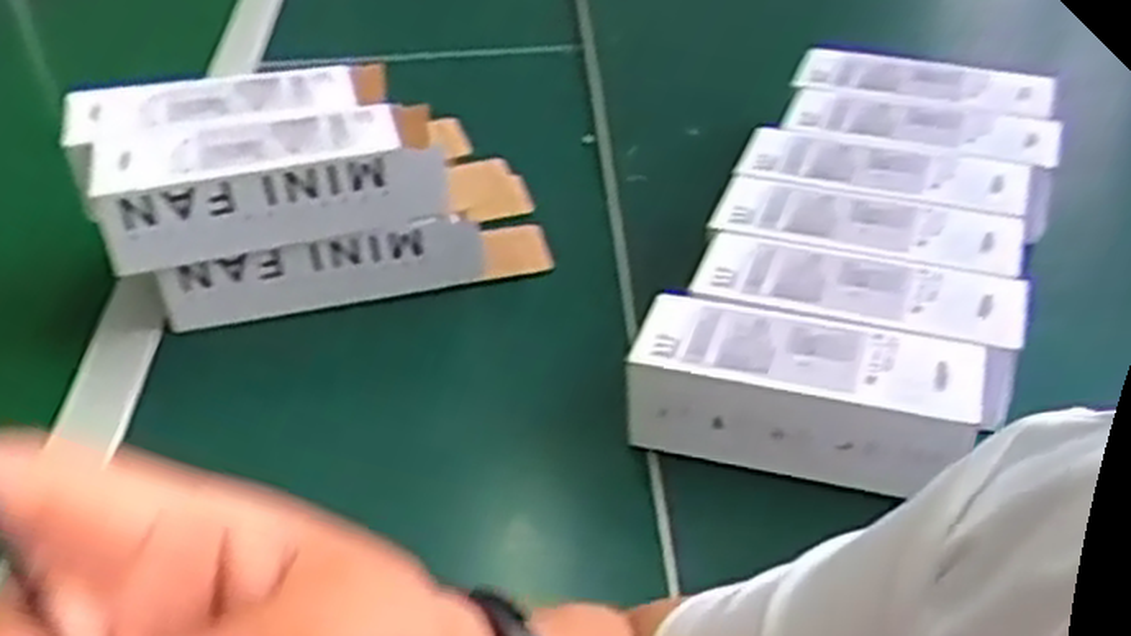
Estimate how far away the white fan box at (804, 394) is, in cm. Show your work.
Opposite edges: (625, 367), (979, 428)
True span ≈ 18.9 cm
Span in the image = √((979 - 625)² + (428 - 367)²) = 359 px
Focal length ≈ 1160 px
Distance from the camera = focal length × true span / span in the image = 1160 × 18.9 / 359 = 61.1 cm
